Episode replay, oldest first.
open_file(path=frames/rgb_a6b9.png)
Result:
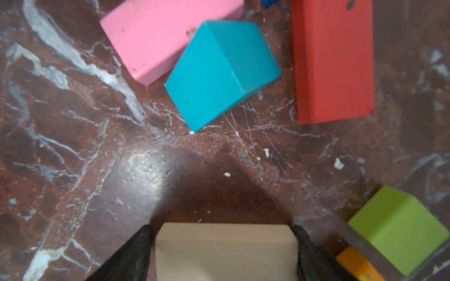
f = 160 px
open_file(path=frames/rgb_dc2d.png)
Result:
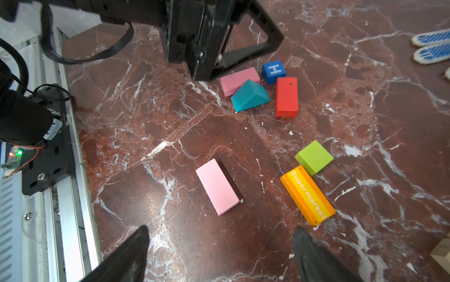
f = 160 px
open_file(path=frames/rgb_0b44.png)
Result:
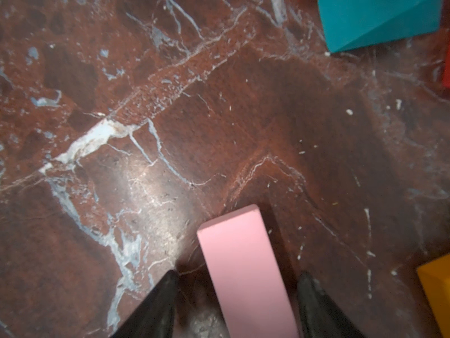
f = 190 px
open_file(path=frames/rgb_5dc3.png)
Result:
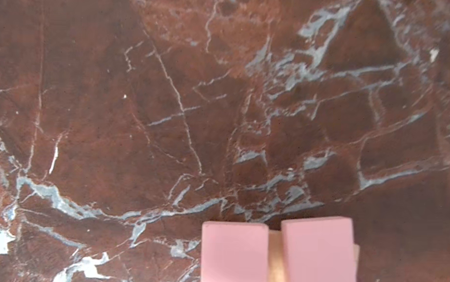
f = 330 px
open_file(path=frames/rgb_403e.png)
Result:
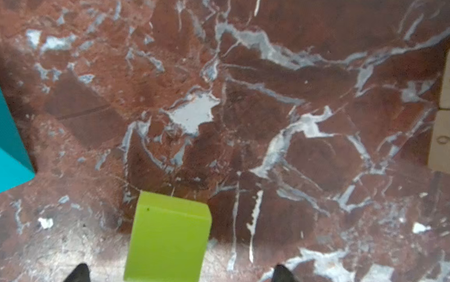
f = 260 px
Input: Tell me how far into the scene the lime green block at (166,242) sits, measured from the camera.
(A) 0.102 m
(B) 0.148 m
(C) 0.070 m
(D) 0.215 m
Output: A
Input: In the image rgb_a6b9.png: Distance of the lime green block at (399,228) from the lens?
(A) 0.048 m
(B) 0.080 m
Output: B
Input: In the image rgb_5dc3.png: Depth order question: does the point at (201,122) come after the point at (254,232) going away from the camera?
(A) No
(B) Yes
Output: B
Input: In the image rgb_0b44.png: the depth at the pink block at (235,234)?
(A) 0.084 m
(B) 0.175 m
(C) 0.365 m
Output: A
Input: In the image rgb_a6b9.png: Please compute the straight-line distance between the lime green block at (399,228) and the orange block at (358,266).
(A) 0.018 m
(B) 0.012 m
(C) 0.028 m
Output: C
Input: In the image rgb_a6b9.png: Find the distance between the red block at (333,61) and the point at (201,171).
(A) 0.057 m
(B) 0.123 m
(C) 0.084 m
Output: C
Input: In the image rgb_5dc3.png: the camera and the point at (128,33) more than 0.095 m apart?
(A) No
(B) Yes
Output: B
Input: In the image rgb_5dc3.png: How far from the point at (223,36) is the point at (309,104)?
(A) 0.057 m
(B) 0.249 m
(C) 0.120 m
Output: A
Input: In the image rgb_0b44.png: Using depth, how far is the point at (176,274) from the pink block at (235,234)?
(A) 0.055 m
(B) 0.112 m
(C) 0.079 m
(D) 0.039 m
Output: D
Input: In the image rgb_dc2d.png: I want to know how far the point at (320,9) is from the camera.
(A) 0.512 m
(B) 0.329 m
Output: B
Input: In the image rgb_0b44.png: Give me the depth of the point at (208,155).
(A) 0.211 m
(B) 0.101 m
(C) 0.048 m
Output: B
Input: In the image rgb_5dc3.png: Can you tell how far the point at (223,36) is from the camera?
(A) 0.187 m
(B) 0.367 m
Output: A
